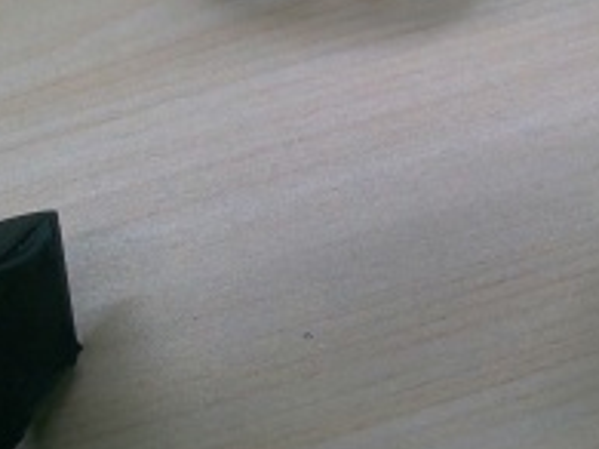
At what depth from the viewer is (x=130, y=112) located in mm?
116

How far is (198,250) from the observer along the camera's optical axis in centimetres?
10.4

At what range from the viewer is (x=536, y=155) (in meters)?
0.108

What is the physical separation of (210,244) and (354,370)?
29 mm

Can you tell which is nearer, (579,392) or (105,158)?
(579,392)

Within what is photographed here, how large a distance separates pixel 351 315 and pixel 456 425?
2.1cm

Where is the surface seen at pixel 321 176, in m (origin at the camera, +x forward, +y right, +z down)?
(0.109, 0.004, -0.008)

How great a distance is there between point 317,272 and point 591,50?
6.5 cm

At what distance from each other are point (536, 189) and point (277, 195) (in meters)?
0.042

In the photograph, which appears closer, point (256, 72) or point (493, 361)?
point (493, 361)

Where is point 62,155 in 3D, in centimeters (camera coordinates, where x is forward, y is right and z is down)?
(11.3, -3.9, -1.2)

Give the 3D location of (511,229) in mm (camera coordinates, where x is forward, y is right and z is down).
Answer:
(103, 33, 1)

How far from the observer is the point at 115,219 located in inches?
4.23

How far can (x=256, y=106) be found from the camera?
115mm

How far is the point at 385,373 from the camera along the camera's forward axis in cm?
9.5

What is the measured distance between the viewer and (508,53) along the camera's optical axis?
0.385 ft

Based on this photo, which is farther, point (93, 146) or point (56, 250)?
point (93, 146)

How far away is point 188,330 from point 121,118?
4.0 centimetres

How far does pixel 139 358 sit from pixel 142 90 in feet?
0.155

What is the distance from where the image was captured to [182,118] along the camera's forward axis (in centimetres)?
11.5

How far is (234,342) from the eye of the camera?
0.098m
